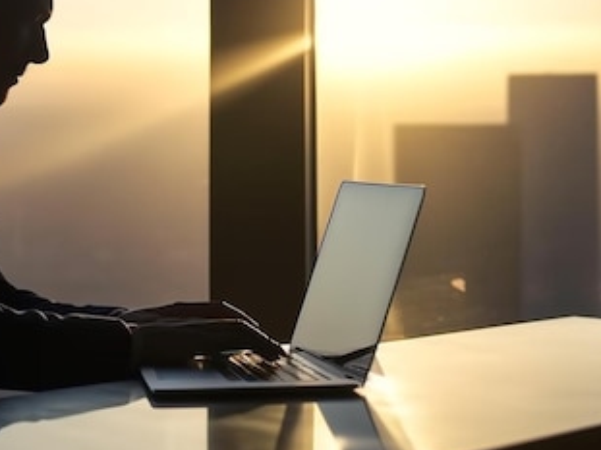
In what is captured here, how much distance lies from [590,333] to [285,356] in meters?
0.63

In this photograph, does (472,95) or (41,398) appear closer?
(41,398)

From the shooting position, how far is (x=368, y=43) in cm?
299

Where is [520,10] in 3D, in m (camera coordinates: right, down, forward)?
(0.52, -0.51, 3.21)

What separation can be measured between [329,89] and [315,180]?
201 mm

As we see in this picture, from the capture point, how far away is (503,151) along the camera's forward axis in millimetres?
3253

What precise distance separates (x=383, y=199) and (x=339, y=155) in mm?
1146

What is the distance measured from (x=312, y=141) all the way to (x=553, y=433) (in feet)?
5.24

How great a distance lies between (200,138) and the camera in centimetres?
286

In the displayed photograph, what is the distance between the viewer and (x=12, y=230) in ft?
8.72

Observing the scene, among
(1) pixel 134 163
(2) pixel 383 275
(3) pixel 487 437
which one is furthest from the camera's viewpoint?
(1) pixel 134 163

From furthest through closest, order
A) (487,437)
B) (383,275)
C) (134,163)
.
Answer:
1. (134,163)
2. (383,275)
3. (487,437)

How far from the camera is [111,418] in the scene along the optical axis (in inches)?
57.8

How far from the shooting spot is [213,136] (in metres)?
2.85

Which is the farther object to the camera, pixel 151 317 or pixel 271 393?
pixel 151 317

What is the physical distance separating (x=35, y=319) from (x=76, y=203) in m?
1.09

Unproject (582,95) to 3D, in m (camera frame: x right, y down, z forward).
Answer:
(0.69, -0.32, 3.35)

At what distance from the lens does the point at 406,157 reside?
308cm

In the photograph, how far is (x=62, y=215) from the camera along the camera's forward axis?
2728 mm

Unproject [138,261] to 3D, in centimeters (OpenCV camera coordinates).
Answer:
(-34, 8, 281)

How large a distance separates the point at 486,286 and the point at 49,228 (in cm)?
109

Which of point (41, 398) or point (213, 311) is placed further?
point (213, 311)

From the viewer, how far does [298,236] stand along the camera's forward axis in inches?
113
